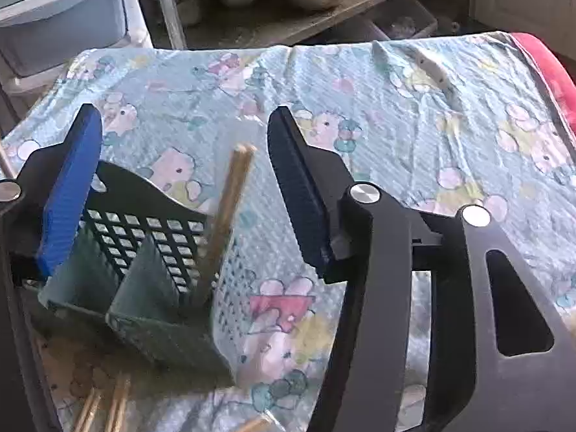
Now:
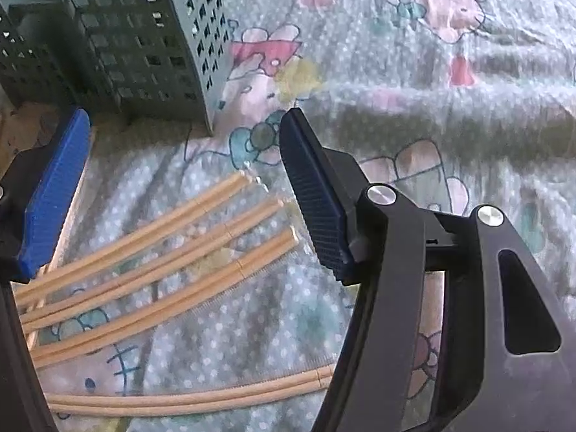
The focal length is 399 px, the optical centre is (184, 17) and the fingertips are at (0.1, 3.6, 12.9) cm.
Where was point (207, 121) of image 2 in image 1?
[231, 375]
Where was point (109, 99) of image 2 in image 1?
[140, 355]
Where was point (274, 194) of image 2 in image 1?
[290, 430]
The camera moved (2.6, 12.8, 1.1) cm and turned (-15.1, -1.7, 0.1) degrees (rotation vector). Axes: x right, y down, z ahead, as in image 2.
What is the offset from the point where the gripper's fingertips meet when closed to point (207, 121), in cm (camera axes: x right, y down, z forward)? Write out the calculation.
Match in image 1: (231, 375)
Lens distortion: too large to triangulate
Estimated depth ~ 22.9 cm
Right of the camera ~ 1.4 cm
Down from the camera ~ 6.1 cm
Offset = (right, down, depth) - fingertips = (1.4, 6.1, 22.9) - (0.1, 3.6, 12.9) = (1.3, 2.5, 10.0) cm
Between the fingers? no
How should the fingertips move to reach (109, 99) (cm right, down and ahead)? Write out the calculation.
Match in image 1: (140, 355)
Lens distortion: too large to triangulate
Estimated depth ~ 25.6 cm
Right of the camera ~ -4.9 cm
Down from the camera ~ 5.4 cm
Offset = (right, down, depth) - fingertips = (-4.9, 5.4, 25.6) - (0.1, 3.6, 12.9) = (-5.0, 1.8, 12.7) cm
Between the fingers? no
